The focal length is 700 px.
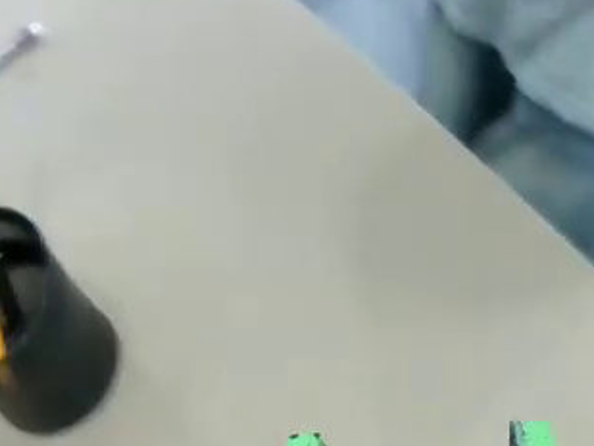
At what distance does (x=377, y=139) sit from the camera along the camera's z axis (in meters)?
0.425

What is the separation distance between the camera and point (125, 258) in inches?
15.55

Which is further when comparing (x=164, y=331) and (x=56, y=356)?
(x=164, y=331)

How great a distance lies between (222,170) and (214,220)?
0.035 meters

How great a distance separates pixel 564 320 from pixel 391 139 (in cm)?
15.2

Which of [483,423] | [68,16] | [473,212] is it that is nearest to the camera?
[483,423]

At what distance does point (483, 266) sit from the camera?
1.233ft

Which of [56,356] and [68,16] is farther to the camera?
[68,16]

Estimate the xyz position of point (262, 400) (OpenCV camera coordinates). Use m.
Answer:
(-0.019, 0.089, 0.346)

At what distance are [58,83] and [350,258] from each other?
250mm

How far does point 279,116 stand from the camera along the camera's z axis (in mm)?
441

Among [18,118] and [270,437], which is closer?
[270,437]

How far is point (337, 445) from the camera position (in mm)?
331

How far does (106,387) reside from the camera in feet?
1.167

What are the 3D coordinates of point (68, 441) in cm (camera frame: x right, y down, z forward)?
(-12.3, 11.0, 34.2)

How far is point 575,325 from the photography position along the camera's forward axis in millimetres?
352

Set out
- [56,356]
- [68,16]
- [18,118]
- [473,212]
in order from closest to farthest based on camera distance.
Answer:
[56,356], [473,212], [18,118], [68,16]

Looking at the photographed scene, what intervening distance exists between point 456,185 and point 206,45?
20.4 cm

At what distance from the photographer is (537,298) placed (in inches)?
14.27

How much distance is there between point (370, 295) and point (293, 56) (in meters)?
0.184

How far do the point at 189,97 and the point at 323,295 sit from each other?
6.70 inches

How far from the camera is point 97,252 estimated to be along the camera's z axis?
1.309 feet

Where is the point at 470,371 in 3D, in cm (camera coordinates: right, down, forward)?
(8.8, 7.6, 34.5)
